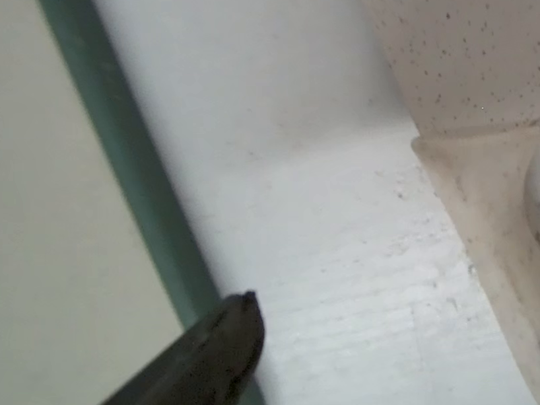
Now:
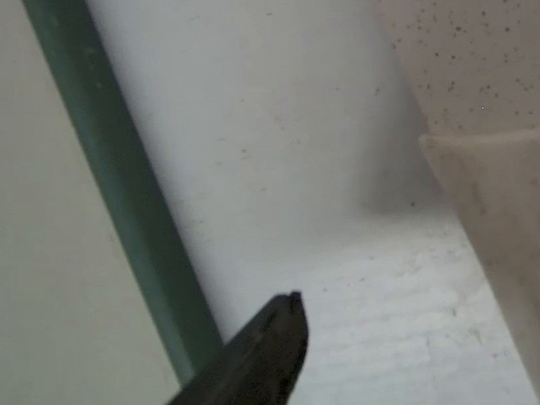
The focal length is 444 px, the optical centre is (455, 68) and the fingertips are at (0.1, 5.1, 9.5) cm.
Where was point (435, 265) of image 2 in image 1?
[419, 247]
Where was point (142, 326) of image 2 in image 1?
[154, 310]
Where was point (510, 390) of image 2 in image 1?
[481, 347]
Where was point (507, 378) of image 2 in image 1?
[478, 337]
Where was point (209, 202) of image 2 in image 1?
[219, 198]
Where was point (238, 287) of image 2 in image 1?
[246, 271]
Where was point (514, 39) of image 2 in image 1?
[489, 61]
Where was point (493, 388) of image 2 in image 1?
[467, 346]
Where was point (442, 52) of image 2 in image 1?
[430, 71]
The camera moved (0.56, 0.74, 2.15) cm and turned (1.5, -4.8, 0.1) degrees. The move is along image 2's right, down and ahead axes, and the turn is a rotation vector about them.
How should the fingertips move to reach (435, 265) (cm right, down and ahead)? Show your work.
Match in image 1: (419, 247)
Lens distortion: small
Without the rotation = (419, 247) rotated by (-1.5, 4.8, -0.1) degrees = (456, 260)
Shift in x = 456 - 435 = 21 px
Pixels from centre = 456 - 455 = 1 px
Depth = (focal length * move right - pixels from centre * move ahead) / shift = (444 * 0.56 - 1 * 2.15) / 21 = (248.64 - 2.15) / 21 = 246.49 / 21 = 11.7 cm
Right of the camera ≈ -0.5 cm
Down from the camera ≈ 4.9 cm
From the fingertips = (right, down, depth) - fingertips = (-0.5, 4.9, 11.7) - (0.1, 5.1, 9.5) = (-0.6, -0.2, 2.2) cm
Between the fingers? no
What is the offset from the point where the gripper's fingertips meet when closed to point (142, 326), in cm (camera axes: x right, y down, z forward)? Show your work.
Match in image 1: (154, 310)
Lens distortion: small
Without the rotation = (154, 310) rotated by (-1.5, 4.8, -0.1) degrees = (202, 313)
Shift in x = 202 - 142 = 60 px
Pixels from centre = 202 - 455 = -253 px
Depth = (focal length * move right - pixels from centre * move ahead) / shift = (444 * 0.56 - (-253) * 2.15) / 60 = (248.64 - (-543.95)) / 60 = 792.59 / 60 = 13.2 cm
Right of the camera ≈ -9.3 cm
Down from the camera ≈ 7.2 cm
From the fingertips = (right, down, depth) - fingertips = (-9.3, 7.2, 13.2) - (0.1, 5.1, 9.5) = (-9.4, 2.1, 3.7) cm
Between the fingers? no
